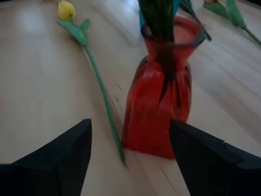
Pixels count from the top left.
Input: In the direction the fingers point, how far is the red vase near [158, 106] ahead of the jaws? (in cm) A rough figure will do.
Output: About 2 cm, forward only.
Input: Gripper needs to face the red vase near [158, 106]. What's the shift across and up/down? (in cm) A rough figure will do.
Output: Go 2 cm right and 0 cm up.
